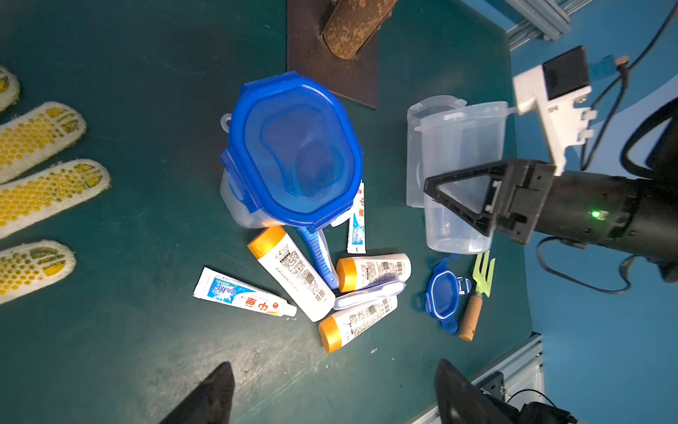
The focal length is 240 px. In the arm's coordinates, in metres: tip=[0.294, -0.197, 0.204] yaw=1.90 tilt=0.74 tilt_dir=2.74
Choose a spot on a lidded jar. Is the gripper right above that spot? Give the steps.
Lidded jar: pixel (292, 150)
Spot straight below the gripper: (244, 291)
Error right in the picture ≈ 0.003 m
Error up in the picture ≈ 0.101 m
Picture right, in the arm's axes = (cos(yaw), sin(yaw)) = (cos(1.90), sin(1.90)) = (-0.323, 0.946)
Picture up, in the arm's axes = (-sin(yaw), cos(yaw)) = (-0.946, -0.323)
Move = error right × picture right + error up × picture up = 0.003 × (-0.323, 0.946) + 0.101 × (-0.946, -0.323) = (-0.097, -0.030) m
Target = tip + move = (0.294, -0.197) + (-0.097, -0.030) = (0.197, -0.227) m
Distance to move = √((-0.097)² + (-0.030)²) = 0.102 m
Lined up (within 0.02 m)? 0.102 ≥ 0.02, so no
